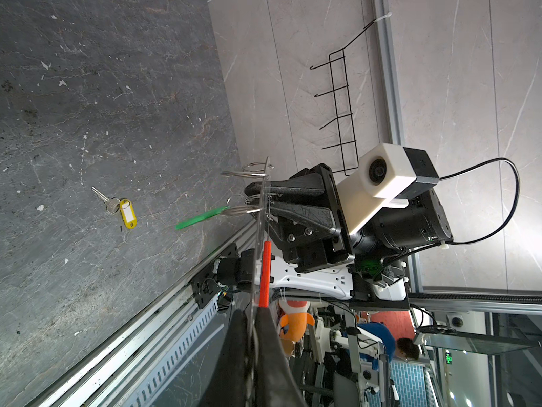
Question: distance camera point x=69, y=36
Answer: 12.0in

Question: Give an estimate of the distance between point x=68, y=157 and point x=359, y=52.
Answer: 28.5in

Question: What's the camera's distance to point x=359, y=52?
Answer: 25.5in

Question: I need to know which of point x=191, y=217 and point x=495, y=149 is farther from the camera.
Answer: point x=495, y=149

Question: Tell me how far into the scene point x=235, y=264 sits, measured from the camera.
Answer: 21.1in

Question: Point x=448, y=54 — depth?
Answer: 23.4in

